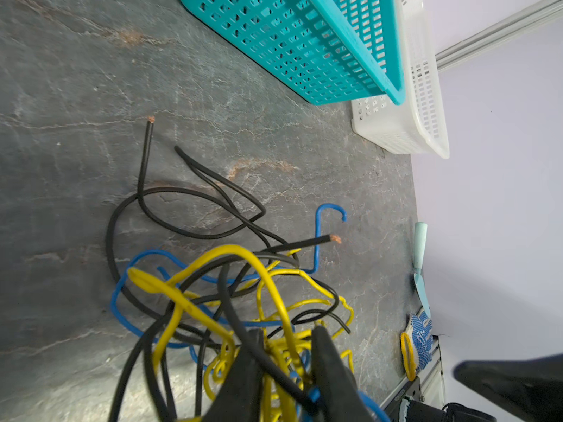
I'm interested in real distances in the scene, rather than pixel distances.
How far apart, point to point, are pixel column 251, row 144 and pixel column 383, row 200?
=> 331 mm
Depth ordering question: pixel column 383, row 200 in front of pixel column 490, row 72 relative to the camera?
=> Yes
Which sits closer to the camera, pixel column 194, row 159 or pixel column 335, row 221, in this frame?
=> Pixel column 194, row 159
